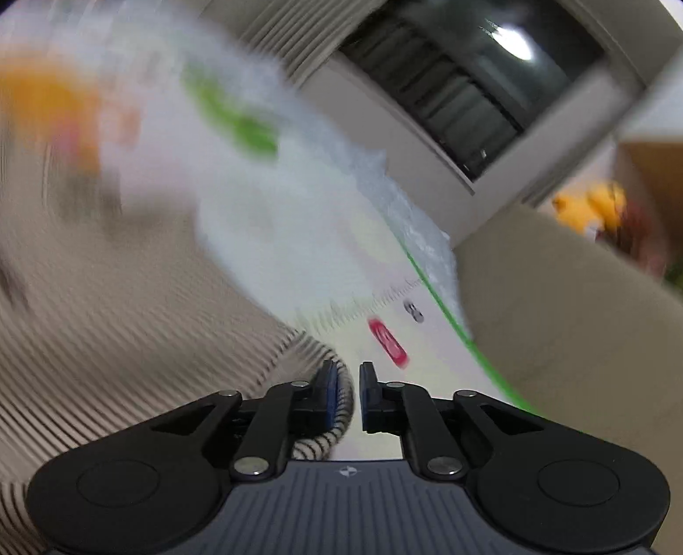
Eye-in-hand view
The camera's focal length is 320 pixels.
[request] Estimate depth: pixel x=405, y=21. Round it.
[reply] The depth is 5 ft.
[request] Estimate depth: pixel x=547, y=168. Round it.
[reply] The depth is 5 ft.
[request] Estimate depth: pixel x=554, y=125. Round it.
[reply] The depth is 5 ft.
